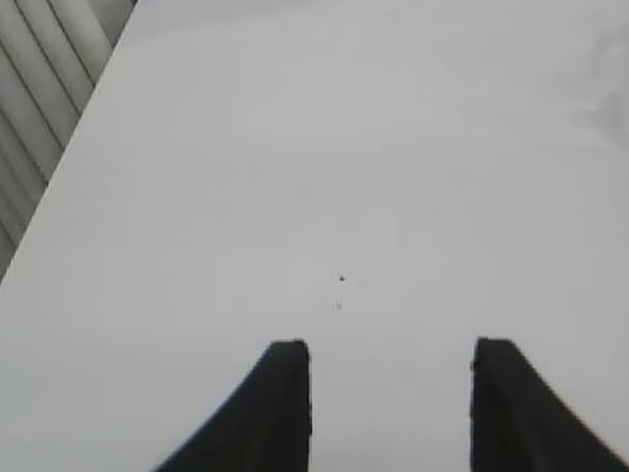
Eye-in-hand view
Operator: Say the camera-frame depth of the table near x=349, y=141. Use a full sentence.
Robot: From the viewpoint of this photo, the table near x=349, y=141 is 538 mm away.
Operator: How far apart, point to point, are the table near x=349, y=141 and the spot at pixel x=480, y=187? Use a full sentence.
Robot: The estimated distance from the spot at pixel x=480, y=187 to the table near x=349, y=141 is 96 mm.
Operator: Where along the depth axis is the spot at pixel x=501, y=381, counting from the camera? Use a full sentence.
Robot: From the lens, the spot at pixel x=501, y=381 is about 103 mm away.
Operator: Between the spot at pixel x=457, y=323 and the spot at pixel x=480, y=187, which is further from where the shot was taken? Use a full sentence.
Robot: Between the spot at pixel x=480, y=187 and the spot at pixel x=457, y=323, the greater distance from the camera belongs to the spot at pixel x=480, y=187.
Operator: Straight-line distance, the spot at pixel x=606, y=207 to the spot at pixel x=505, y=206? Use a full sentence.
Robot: Between the spot at pixel x=606, y=207 and the spot at pixel x=505, y=206, the distance is 59 mm.
